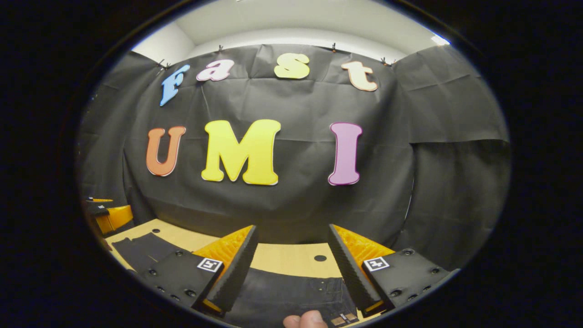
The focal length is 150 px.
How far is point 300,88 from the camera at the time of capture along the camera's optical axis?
0.711 meters

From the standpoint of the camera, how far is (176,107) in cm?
54.1

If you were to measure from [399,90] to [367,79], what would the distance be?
301 millimetres

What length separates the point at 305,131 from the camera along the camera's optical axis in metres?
0.653

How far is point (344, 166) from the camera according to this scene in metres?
0.641

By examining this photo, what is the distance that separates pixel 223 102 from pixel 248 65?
339 mm

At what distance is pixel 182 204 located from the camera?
0.537 m

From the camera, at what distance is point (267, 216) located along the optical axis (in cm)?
58.6

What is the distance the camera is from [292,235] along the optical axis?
0.613 m

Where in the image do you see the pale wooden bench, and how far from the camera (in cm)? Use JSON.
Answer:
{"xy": [291, 259], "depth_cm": 47.9}

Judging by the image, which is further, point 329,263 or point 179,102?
point 179,102

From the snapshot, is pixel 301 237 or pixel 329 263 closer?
pixel 329 263

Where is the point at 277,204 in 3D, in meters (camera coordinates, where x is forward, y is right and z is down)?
(0.586, -0.064, 0.174)

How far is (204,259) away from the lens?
0.198 feet

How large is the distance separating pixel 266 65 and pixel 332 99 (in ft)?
1.526

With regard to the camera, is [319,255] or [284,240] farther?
[284,240]

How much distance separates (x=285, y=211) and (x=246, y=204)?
0.553 feet

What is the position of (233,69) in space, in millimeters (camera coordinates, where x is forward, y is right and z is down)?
(627, -347, -657)
